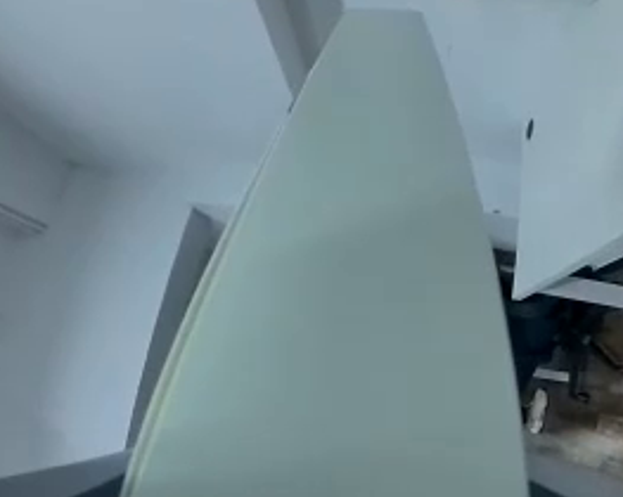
pixel of the board: [335, 360]
